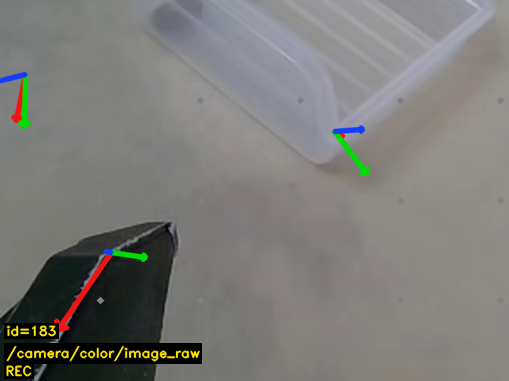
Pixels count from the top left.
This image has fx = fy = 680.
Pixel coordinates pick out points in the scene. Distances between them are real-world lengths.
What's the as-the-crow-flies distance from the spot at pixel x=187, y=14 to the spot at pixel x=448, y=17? 0.11 m
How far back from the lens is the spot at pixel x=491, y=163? Around 0.24 m.
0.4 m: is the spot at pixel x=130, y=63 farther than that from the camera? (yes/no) no
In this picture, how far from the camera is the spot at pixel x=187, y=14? Looks like 0.23 m.
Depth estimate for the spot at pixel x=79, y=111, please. The camera is 0.23 m from the spot at pixel x=79, y=111.
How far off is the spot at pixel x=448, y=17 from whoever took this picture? Looks like 0.28 m.
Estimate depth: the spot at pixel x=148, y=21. 0.26 m from the camera.
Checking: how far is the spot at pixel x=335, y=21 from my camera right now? Looks like 0.27 m.
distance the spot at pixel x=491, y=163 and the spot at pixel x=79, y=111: ~0.14 m
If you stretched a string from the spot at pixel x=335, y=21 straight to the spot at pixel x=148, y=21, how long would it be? That's roughly 0.07 m.
